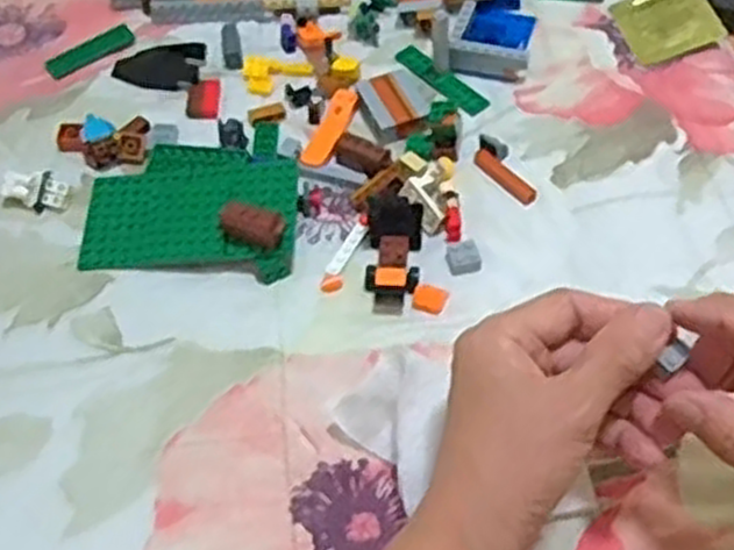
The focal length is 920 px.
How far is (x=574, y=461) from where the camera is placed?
0.334 metres

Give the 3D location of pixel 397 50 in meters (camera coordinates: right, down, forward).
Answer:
(0.021, -0.156, 0.636)

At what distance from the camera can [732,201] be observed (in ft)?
1.749

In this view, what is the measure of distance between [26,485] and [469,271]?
25.4 centimetres

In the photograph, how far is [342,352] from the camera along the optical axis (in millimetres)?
480

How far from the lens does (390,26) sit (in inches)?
25.20

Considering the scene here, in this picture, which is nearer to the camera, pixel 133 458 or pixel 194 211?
pixel 133 458

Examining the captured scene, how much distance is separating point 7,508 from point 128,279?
0.463ft

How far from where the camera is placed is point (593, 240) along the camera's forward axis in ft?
1.710

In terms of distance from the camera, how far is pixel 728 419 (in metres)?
0.350

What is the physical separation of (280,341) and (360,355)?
0.046 m

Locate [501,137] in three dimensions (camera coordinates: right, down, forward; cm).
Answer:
(8.6, -8.7, 58.0)

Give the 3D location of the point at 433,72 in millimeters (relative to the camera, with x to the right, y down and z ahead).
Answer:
(44, -136, 612)

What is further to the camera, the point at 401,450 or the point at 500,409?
the point at 401,450

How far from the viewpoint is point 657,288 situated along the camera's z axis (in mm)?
500

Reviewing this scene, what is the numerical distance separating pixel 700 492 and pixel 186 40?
0.438 meters

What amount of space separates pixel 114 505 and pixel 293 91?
0.984 feet

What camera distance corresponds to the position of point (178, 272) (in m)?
0.517

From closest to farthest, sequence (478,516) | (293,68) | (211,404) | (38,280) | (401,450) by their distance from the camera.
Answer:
(478,516), (401,450), (211,404), (38,280), (293,68)

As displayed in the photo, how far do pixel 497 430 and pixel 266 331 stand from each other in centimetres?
19.0

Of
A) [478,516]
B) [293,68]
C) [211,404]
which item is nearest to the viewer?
[478,516]

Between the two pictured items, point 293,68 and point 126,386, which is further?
point 293,68

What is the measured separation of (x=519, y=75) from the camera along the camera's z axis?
2.004 feet
